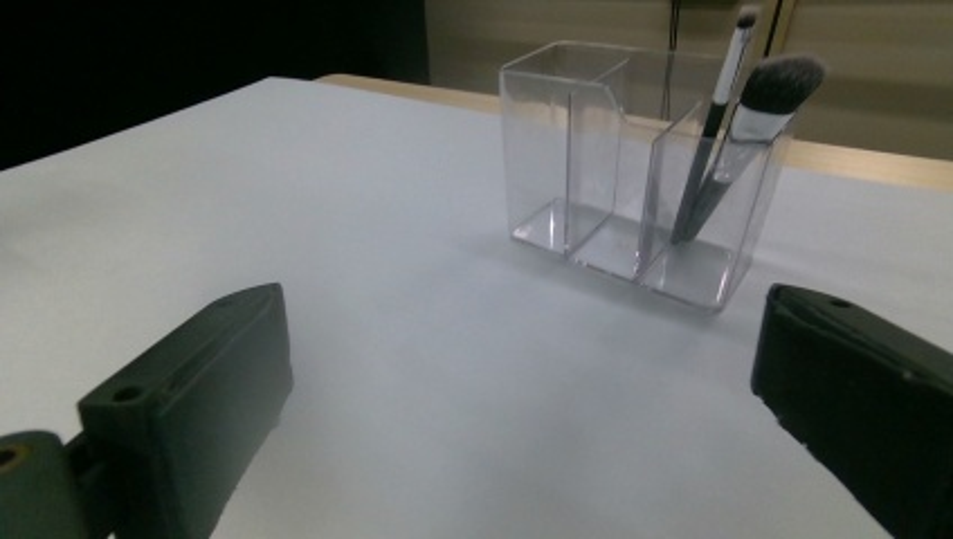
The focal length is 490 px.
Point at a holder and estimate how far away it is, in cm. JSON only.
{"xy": [603, 102], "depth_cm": 21.0}
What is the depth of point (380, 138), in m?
0.445
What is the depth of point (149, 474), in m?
0.058
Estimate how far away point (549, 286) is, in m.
0.261
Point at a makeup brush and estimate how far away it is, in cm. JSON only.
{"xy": [785, 77], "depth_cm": 15.2}
